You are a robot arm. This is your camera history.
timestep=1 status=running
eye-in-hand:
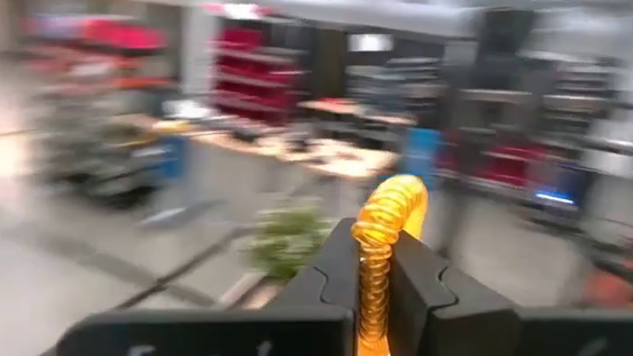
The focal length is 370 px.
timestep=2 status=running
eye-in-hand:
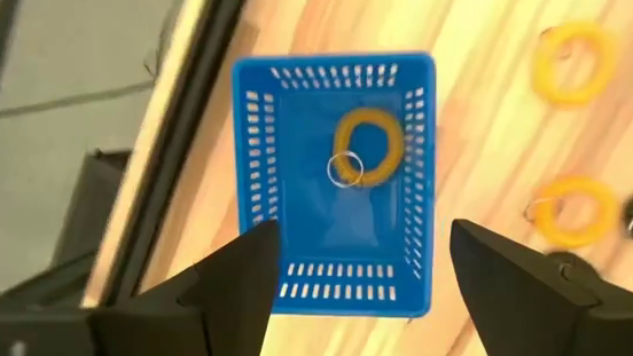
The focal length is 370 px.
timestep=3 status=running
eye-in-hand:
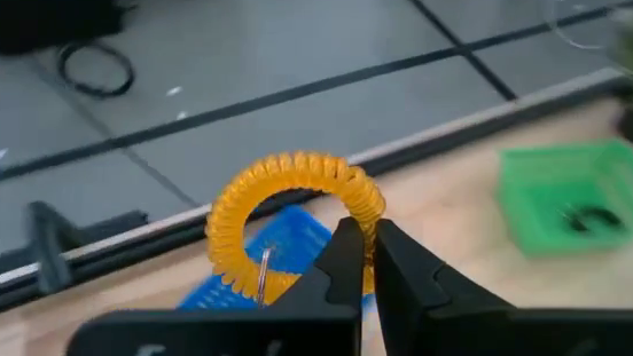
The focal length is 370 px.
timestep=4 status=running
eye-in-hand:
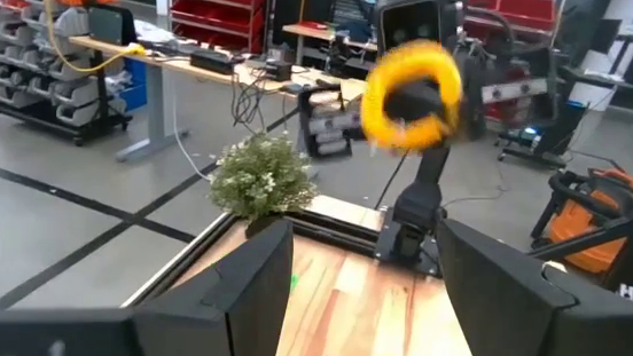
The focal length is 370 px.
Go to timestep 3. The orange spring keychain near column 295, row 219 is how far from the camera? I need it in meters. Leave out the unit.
0.35
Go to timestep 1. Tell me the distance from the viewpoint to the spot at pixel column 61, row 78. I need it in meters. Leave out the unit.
2.84
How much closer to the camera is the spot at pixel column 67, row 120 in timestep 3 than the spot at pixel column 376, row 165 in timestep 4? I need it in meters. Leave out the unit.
1.61
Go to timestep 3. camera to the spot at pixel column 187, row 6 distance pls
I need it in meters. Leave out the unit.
2.18
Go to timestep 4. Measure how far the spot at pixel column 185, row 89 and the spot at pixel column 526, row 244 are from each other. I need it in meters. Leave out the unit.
3.65
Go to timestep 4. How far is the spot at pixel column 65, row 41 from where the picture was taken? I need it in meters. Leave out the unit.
2.43
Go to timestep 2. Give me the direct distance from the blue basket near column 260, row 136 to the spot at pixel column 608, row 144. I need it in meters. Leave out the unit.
0.23
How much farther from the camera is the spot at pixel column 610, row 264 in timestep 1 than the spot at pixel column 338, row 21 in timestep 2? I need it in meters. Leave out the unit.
1.82
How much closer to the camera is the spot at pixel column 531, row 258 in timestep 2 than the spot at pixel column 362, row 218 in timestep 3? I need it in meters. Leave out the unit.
0.03
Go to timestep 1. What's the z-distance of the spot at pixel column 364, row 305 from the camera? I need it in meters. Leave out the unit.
0.09
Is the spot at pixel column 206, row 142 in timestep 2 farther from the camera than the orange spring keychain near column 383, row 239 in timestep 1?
Yes
